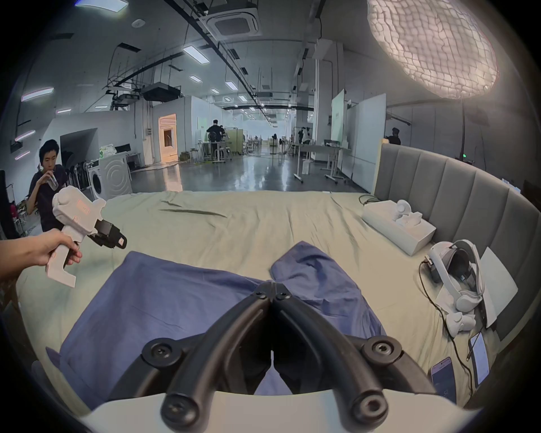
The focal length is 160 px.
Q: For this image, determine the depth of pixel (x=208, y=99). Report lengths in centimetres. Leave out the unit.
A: 579
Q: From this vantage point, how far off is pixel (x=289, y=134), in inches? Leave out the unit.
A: 242
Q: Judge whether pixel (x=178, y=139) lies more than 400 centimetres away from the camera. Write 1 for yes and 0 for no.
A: 1
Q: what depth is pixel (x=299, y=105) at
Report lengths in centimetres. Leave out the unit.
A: 581
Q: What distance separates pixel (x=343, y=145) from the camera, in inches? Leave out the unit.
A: 123
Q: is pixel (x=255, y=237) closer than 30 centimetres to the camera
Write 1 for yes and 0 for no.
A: 0
